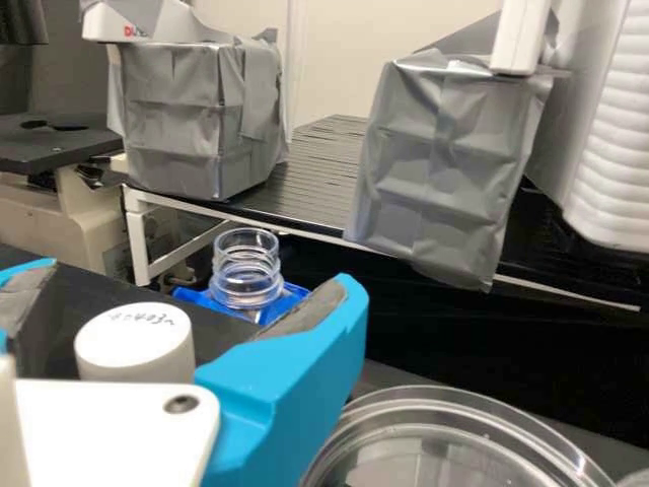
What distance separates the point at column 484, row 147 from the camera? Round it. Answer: 23 cm
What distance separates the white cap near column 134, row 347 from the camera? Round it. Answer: 15 cm
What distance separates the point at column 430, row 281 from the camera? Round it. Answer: 52 cm
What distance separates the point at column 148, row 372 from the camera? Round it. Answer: 14 cm
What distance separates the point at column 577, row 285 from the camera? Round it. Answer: 27 cm
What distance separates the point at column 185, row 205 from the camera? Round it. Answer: 36 cm
